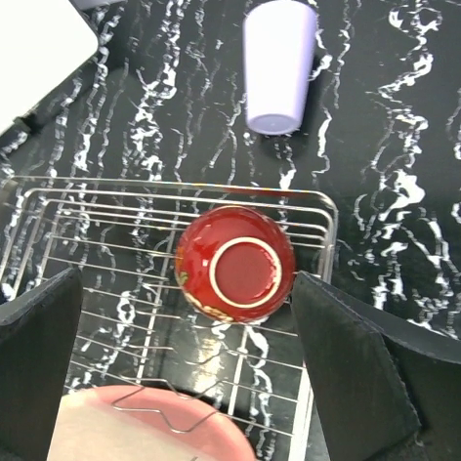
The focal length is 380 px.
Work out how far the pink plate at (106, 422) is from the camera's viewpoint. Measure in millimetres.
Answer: That's 351 millimetres.
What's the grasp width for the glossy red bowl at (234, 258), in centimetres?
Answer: 10.9 centimetres wide.
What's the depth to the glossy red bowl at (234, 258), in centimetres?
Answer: Roughly 31.8 centimetres from the viewpoint.
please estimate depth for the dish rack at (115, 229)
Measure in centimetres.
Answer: Estimated at 52.8 centimetres.
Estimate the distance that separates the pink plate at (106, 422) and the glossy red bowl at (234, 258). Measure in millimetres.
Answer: Approximately 194 millimetres.
